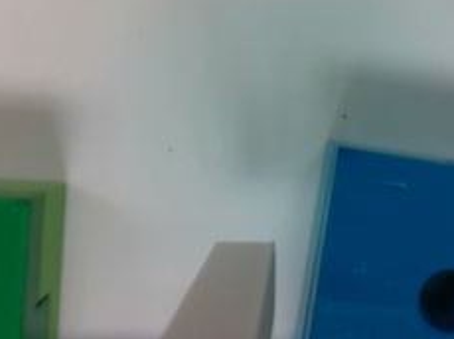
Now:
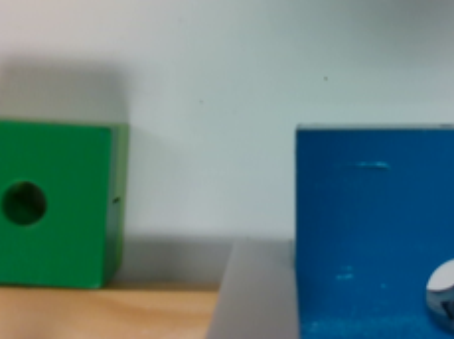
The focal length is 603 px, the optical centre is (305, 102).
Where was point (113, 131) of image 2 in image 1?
[35, 202]
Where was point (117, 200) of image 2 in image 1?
[44, 299]
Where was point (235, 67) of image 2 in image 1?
[219, 105]
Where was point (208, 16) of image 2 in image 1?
[181, 33]
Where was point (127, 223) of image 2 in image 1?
[61, 325]
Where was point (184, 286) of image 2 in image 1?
out of view
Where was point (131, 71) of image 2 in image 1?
[70, 110]
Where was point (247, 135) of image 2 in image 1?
[234, 199]
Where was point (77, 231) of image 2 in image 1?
out of view
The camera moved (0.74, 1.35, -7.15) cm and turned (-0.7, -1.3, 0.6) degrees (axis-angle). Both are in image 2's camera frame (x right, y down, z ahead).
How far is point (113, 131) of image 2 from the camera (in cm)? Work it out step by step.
In image 1: (35, 202)
Lens distortion: small
Without the rotation = (35, 202) rotated by (0.7, 1.3, -0.6) degrees = (53, 196)
Parallax in y = 196 - 131 = 65 px
Pixels from centre = 196 - 102 = 94 px
Depth = (focal length * move down - pixels from centre * move ahead) / parallax = (603 * 1.35 - 94 * (-7.15)) / 65 = (814.05 - (-672.1)) / 65 = 1486.15 / 65 = 22.9 cm
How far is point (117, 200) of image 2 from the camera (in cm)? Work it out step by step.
In image 1: (44, 299)
Lens distortion: small
Without the rotation = (44, 299) rotated by (0.7, 1.3, -0.6) degrees = (63, 292)
Parallax in y = 292 - 200 = 92 px
Pixels from centre = 292 - 102 = 190 px
Depth = (focal length * move down - pixels from centre * move ahead) / parallax = (603 * 1.35 - 190 * (-7.15)) / 92 = (814.05 - (-1358.5)) / 92 = 2172.55 / 92 = 23.6 cm
